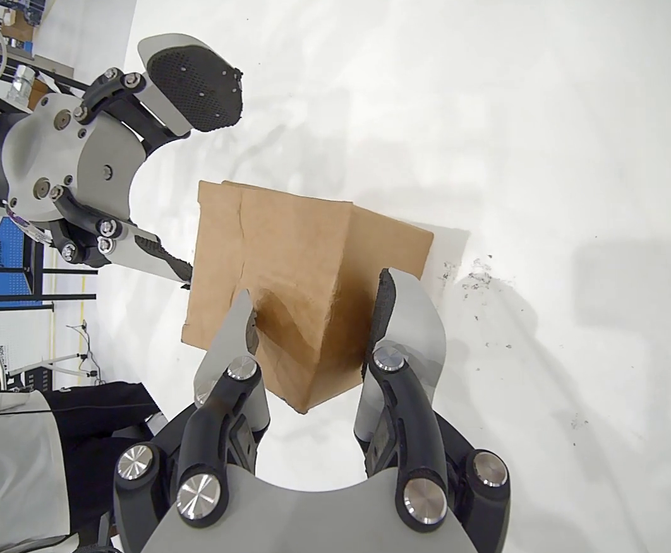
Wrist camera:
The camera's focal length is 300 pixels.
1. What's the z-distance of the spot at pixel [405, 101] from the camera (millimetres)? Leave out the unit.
179
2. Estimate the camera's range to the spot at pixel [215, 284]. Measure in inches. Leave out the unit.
5.3
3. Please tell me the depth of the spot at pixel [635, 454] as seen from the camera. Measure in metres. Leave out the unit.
0.113
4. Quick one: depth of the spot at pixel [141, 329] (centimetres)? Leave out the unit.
40.5
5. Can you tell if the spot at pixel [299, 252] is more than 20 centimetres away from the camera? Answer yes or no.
No.
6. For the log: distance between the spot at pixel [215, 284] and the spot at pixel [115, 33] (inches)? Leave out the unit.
125.5
